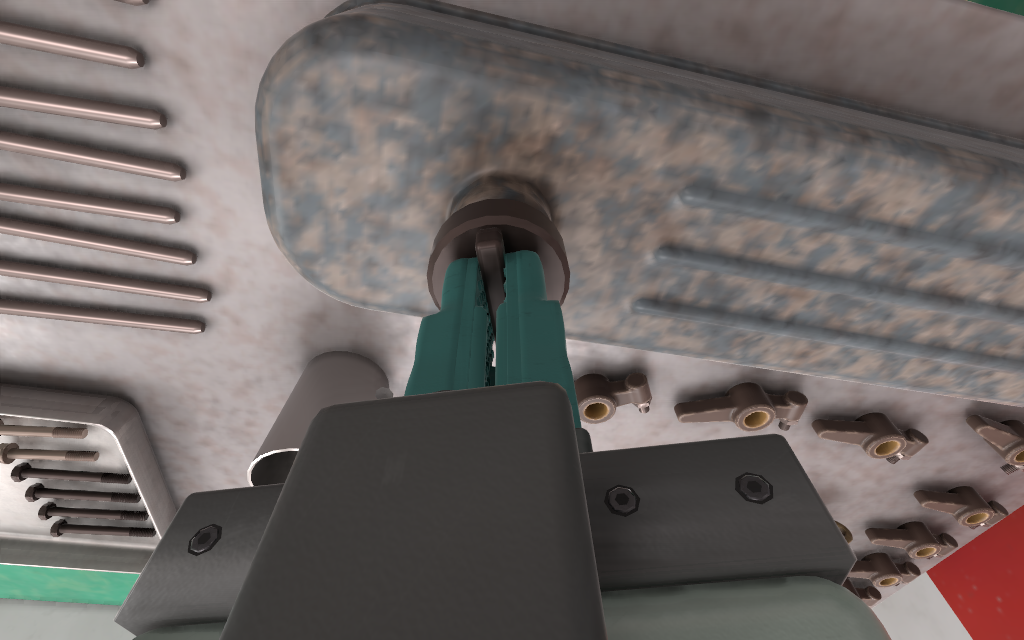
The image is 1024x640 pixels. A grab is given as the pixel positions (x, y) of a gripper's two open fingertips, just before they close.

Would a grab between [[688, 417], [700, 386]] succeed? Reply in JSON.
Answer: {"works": true}

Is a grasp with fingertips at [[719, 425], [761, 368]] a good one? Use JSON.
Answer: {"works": true}

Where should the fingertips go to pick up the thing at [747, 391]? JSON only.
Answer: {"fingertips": [[721, 423], [762, 371]]}

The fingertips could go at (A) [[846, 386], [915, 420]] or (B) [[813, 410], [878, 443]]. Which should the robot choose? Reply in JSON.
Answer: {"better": "B", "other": "slips"}

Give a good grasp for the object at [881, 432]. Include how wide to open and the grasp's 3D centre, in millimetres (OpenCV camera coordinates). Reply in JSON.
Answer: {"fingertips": [[856, 448], [863, 407]], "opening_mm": 51, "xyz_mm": [273, 85, 376]}

